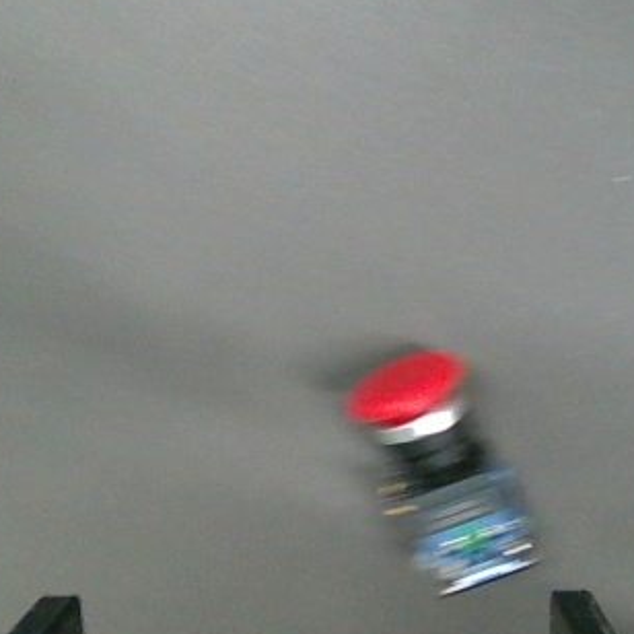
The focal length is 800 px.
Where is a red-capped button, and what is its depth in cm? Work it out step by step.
Location: (408, 388)
Endpoints: (350, 417), (462, 361)
Span in pixels = sqrt((462 - 350)^2 + (417 - 361)^2) = 125 px
Actual span: about 4.1 cm
Depth = focal length * actual span / span in pixels = 800 * 4.1 / 125 = 26.2 cm
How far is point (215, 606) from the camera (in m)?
0.31
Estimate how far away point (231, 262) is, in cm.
28.0
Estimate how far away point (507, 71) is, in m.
0.26
